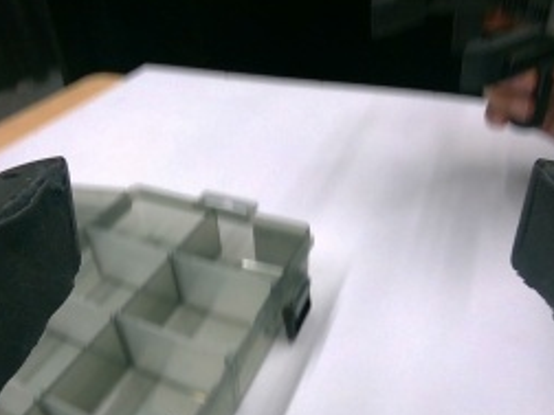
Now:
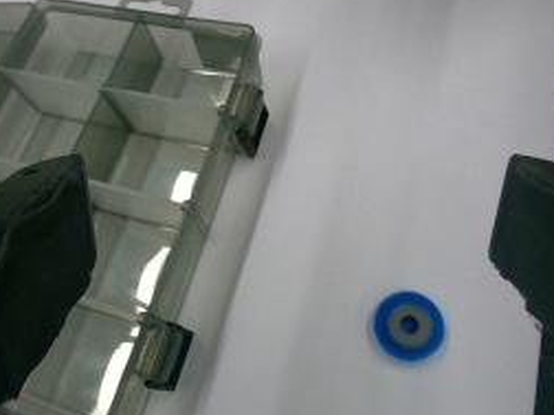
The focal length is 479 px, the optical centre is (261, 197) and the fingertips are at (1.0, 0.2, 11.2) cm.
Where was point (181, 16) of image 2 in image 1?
[247, 213]
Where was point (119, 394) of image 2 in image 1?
out of view
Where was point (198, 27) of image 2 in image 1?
[262, 221]
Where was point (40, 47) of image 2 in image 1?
[120, 225]
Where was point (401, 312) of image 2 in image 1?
out of view
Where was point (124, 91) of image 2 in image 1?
[191, 258]
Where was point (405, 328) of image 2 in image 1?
out of view
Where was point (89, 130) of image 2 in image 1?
[138, 298]
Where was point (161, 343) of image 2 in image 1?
out of view
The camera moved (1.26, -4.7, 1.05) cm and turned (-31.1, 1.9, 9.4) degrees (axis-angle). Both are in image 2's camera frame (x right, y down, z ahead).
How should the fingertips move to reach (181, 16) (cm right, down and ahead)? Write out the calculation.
Same point in image 1: (247, 213)
Lens distortion: small
Corrected for the turn = (247, 213) rotated by (31.1, -1.9, -9.4) degrees = (207, -65)
Shift in y = -65 - 16 = -81 px
Pixels from centre = -65 - 197 = -262 px
Depth = (focal length * move down - pixels from centre * move ahead) / shift = (479 * (-4.7) - (-262) * 1.05) / (-81) = (-2251.3 - (-275.1)) / (-81) = -1976.2 / (-81) = 24.4 cm
Right of the camera = (x - centre x) * depth / focal length = (181 - 261) * 24.4 / 479 = -4.1 cm
Down from the camera = (y - centre y) * depth / focal length = (16 - 197) * 24.4 / 479 = -9.2 cm
Offset = (right, down, depth) - fingertips = (-4.1, -9.2, 24.4) - (1.0, 0.2, 11.2) = (-5.1, -9.4, 13.2) cm
Between the fingers? no
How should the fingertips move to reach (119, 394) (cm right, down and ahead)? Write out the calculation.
Same point in image 1: out of view, so can't triangulate
Depth ~ 17.8 cm
Right of the camera = (x - centre x) * depth / focal length = (119 - 261) * 17.8 / 479 = -5.3 cm
Down from the camera = (y - centre y) * depth / focal length = (394 - 197) * 17.8 / 479 = 7.3 cm
Offset = (right, down, depth) - fingertips = (-5.3, 7.3, 17.8) - (1.0, 0.2, 11.2) = (-6.3, 7.1, 6.6) cm
Between the fingers? no
